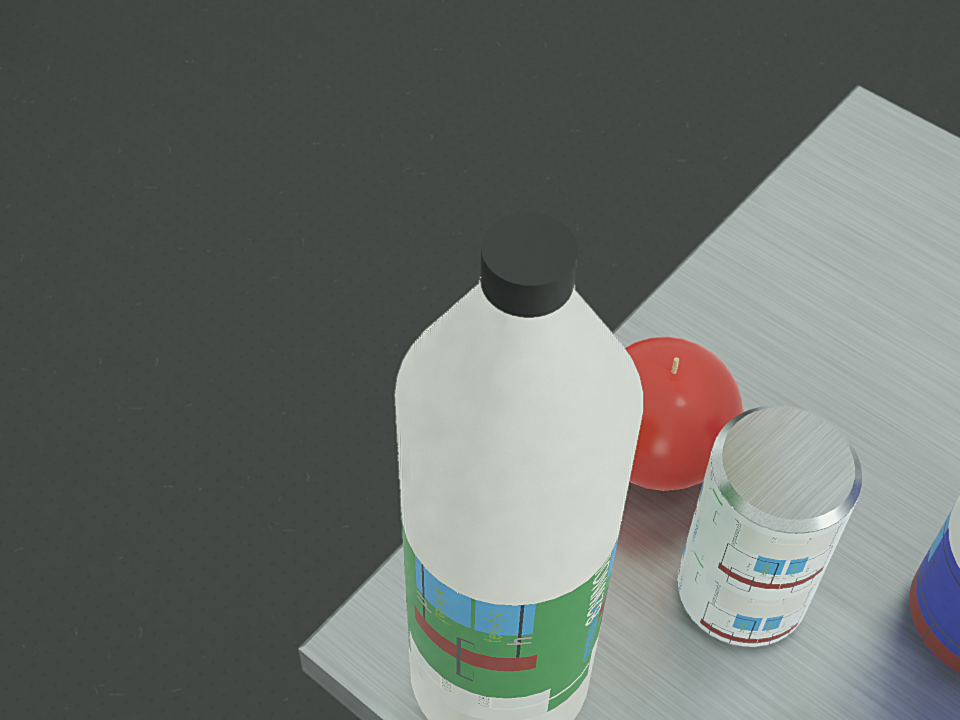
Operator: What's the as-the-crow-flies distance from the bottle at x=513, y=483 to the can at x=766, y=523?
1) 7 inches
2) 20 inches
3) 12 inches
4) 35 inches
Robot: 1)
Operator: How far is the bottle at x=513, y=483 from where the picture was taken?
1) 18 inches
2) 9 inches
3) 4 inches
Robot: 1)
Operator: Next, the distance between the spot at x=447, y=600 and the spot at x=419, y=707.
1) 6 inches
2) 3 inches
3) 2 inches
4) 1 inch
Robot: 1)
Operator: How far off is the spot at x=493, y=719 from the spot at x=579, y=658?
1) 2 inches
2) 1 inch
Robot: 1)
Operator: Depth reading at the can at x=766, y=523?
1) 23 inches
2) 39 inches
3) 66 inches
Robot: 1)
Operator: What's the length of the vector from the spot at x=448, y=573 to the spot at x=897, y=346?
1) 7 inches
2) 15 inches
Robot: 2)
Operator: If I'm looking through this camera, how far away is the spot at x=419, y=707?
1) 26 inches
2) 48 inches
3) 88 inches
Robot: 1)
